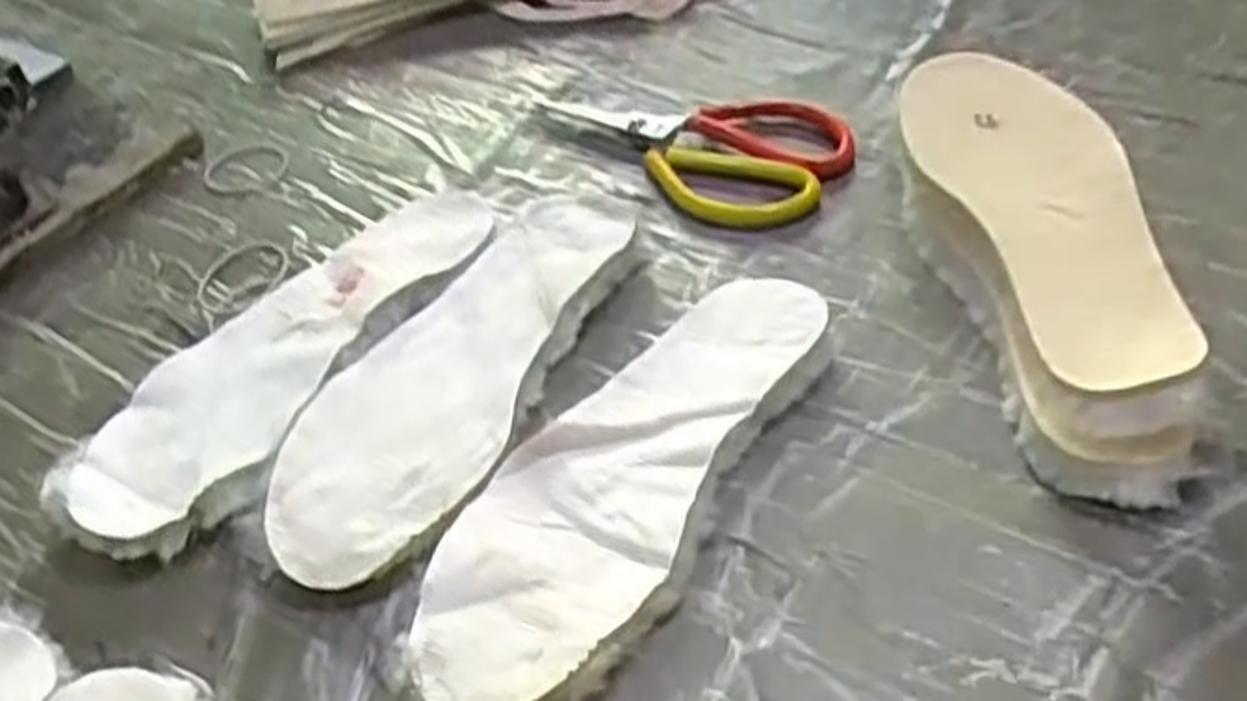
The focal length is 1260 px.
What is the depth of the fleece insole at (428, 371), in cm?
57.6
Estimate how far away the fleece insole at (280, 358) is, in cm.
59.7
